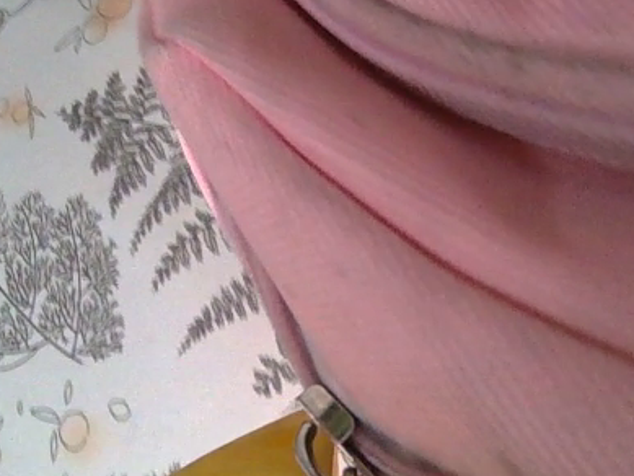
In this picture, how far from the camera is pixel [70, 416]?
Its depth is about 16.3 centimetres.

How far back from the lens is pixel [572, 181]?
The camera is 8.3 centimetres from pixel [572, 181].

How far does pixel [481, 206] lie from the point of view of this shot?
Approximately 8.1 centimetres.

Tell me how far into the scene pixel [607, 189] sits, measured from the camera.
The camera is 8.2 centimetres from pixel [607, 189].

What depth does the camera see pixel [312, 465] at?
Its depth is about 7.6 centimetres.

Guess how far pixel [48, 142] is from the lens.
Looks like 18.7 centimetres.

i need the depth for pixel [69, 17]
I'd say 19.6 centimetres.

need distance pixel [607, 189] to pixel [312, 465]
I get 5.1 centimetres.

